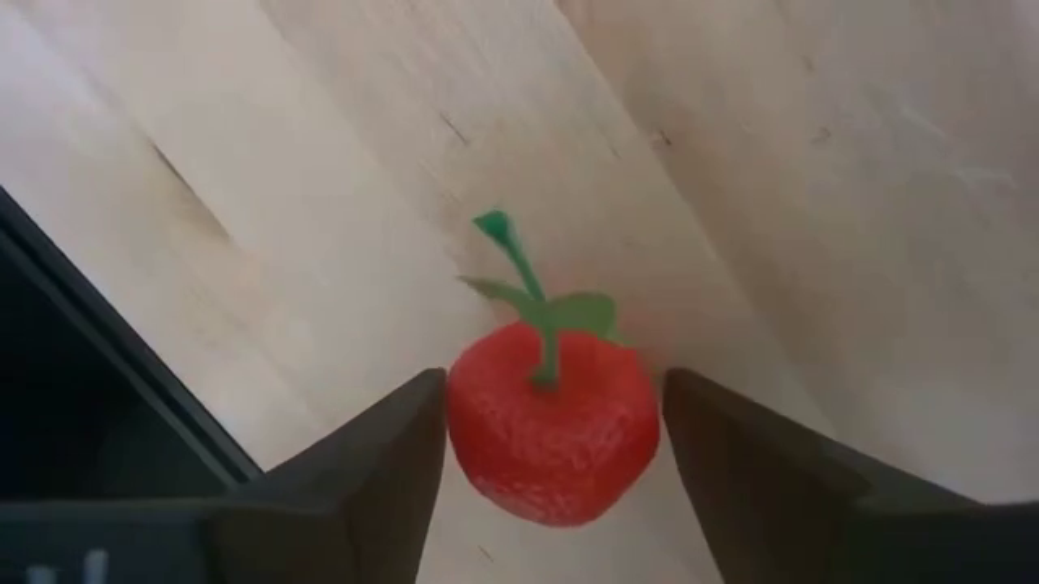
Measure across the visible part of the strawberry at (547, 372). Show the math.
Real size ≈ 3.8 cm
Endpoints: (459, 357), (654, 390)
Size in pixels = √((654 − 459)² + (390 − 357)²) = 198 px
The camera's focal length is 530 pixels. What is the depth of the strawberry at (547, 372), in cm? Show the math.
Distance = focal length × real size / size in pixels = 530 × 3.8 / 198 = 10.2 cm
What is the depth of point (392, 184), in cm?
11.7
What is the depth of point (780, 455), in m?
0.068
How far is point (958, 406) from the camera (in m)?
0.102
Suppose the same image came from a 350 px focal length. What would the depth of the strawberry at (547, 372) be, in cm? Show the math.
Distance = focal length × real size / size in pixels = 350 × 3.8 / 198 = 6.7 cm
